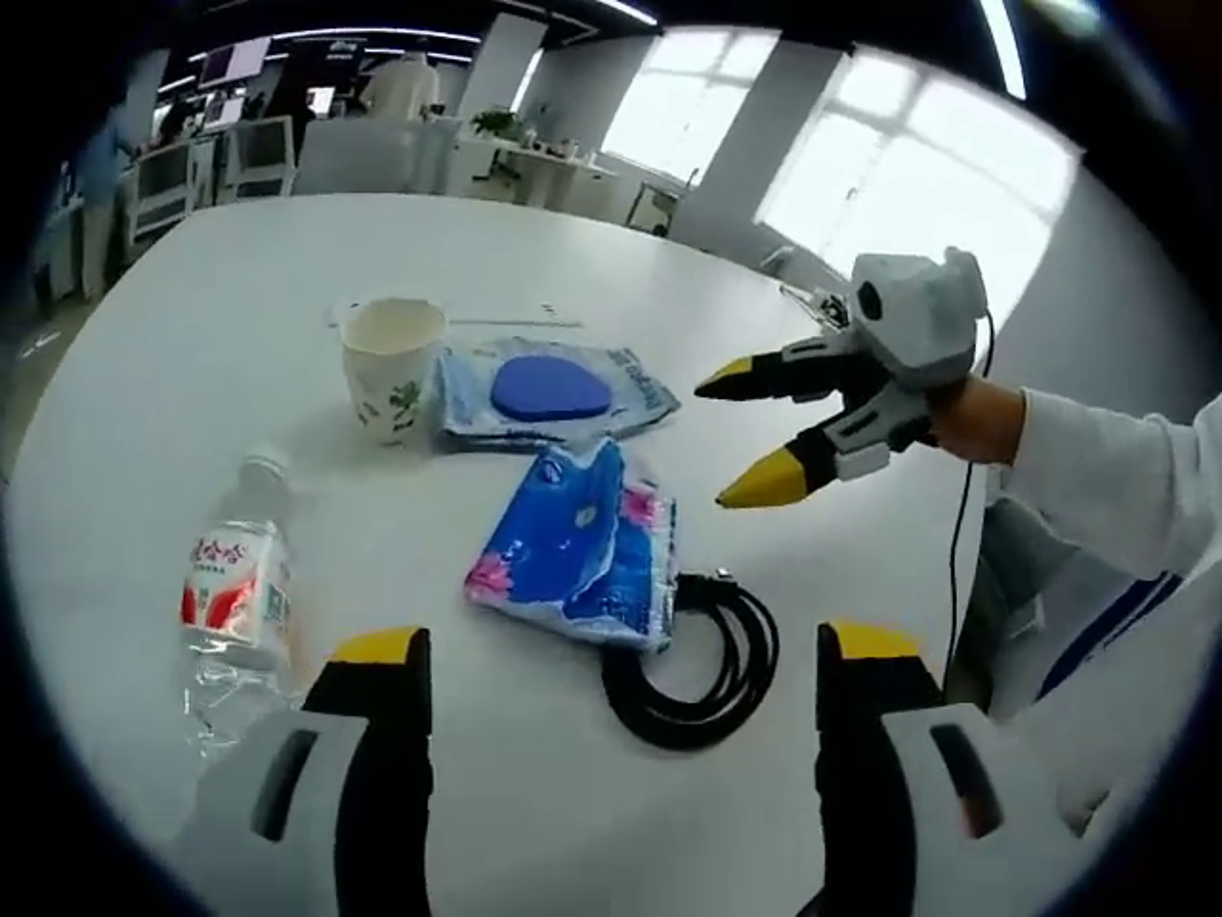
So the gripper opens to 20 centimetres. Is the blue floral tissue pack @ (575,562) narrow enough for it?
yes
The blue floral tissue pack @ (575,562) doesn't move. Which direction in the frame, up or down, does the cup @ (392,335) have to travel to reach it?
down
